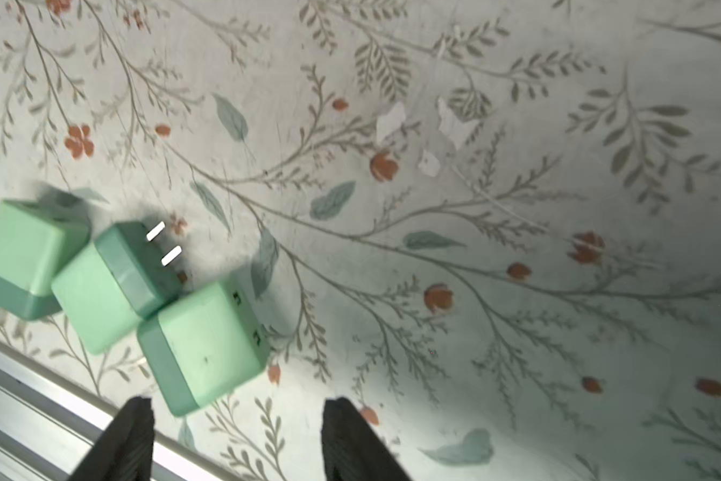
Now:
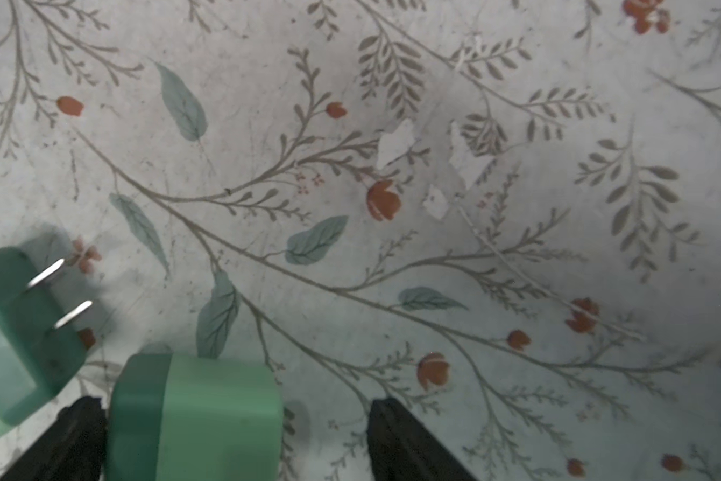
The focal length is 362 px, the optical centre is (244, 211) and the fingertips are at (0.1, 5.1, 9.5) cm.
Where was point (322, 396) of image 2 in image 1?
[345, 316]
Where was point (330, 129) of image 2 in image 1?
[336, 118]
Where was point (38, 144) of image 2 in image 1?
[146, 156]
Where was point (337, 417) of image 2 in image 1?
[358, 332]
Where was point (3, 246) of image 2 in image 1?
[132, 220]
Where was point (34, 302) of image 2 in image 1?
[149, 250]
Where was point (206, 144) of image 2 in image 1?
[248, 142]
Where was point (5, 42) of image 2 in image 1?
[125, 97]
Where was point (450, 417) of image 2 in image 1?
[457, 335]
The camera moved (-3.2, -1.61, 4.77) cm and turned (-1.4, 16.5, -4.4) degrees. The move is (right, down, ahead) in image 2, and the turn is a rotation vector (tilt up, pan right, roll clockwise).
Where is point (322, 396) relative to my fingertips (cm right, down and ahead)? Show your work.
Same point in image 1: (345, 316)
Lens distortion: small
Without the rotation = (345, 316) rotated by (1.4, -16.5, 4.4) degrees = (230, 306)
Disparity in x = 230 - 322 = -92 px
Pixels from centre = 230 - 244 = -14 px
Depth = (focal length * move right - pixels from centre * move ahead) / disparity = (362 * (-3.2) - (-14) * 4.77) / (-92) = (-1158.4 - (-66.78)) / (-92) = -1091.62 / (-92) = 11.9 cm
Right of the camera ≈ 2.6 cm
Down from the camera ≈ 5.6 cm
From the fingertips = (right, down, depth) - fingertips = (2.6, 5.6, 11.9) - (0.1, 5.1, 9.5) = (2.5, 0.5, 2.4) cm
Between the fingers? no
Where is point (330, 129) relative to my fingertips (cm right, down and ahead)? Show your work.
Same point in image 1: (336, 118)
Lens distortion: small
Without the rotation = (336, 118) rotated by (1.4, -16.5, 4.4) degrees = (237, 115)
Disparity in x = 237 - 330 = -93 px
Pixels from centre = 237 - 244 = -7 px
Depth = (focal length * move right - pixels from centre * move ahead) / disparity = (362 * (-3.2) - (-7) * 4.77) / (-93) = (-1158.4 - (-33.39)) / (-93) = -1125.01 / (-93) = 12.1 cm
Right of the camera ≈ 2.9 cm
Down from the camera ≈ -2.6 cm
From the fingertips = (right, down, depth) - fingertips = (2.9, -2.6, 12.1) - (0.1, 5.1, 9.5) = (2.8, -7.7, 2.6) cm
Between the fingers? no
